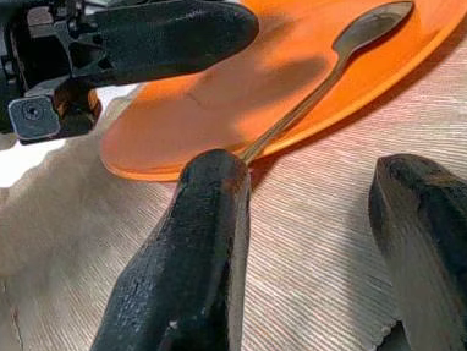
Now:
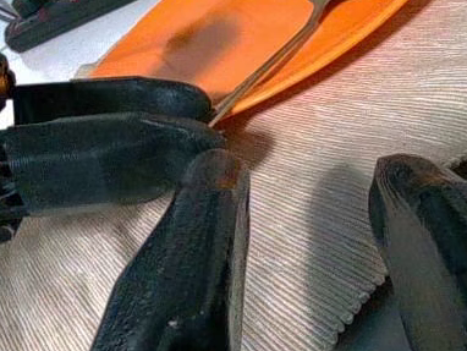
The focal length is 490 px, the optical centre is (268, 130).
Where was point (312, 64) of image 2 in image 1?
[338, 113]
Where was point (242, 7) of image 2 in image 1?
[270, 52]
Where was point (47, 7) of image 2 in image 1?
hidden
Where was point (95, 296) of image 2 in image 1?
hidden
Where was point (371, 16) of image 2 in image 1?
[392, 70]
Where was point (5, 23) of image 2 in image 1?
hidden
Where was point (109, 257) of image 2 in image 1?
hidden
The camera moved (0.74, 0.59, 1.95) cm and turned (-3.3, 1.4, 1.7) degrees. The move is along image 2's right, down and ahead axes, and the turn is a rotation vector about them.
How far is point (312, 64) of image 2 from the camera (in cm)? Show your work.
Match in image 1: (338, 113)
Lens distortion: small
With the camera's turn undone = (338, 113) rotated by (3.3, -1.4, -1.7) degrees = (325, 83)
Shift in y = 83 - 64 = 19 px
Pixels from centre = 83 - 130 = -47 px
Depth = (focal length * move down - pixels from centre * move ahead) / shift = (490 * 0.59 - (-47) * 1.95) / 19 = (289.1 - (-91.65)) / 19 = 380.75 / 19 = 20.0 cm
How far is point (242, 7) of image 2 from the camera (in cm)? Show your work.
Match in image 1: (270, 52)
Lens distortion: small
With the camera's turn undone = (270, 52) rotated by (3.3, -1.4, -1.7) degrees = (255, 23)
Shift in y = 23 - 7 = 16 px
Pixels from centre = 23 - 130 = -107 px
Depth = (focal length * move down - pixels from centre * move ahead) / shift = (490 * 0.59 - (-107) * 1.95) / 16 = (289.1 - (-208.65)) / 16 = 497.75 / 16 = 31.1 cm
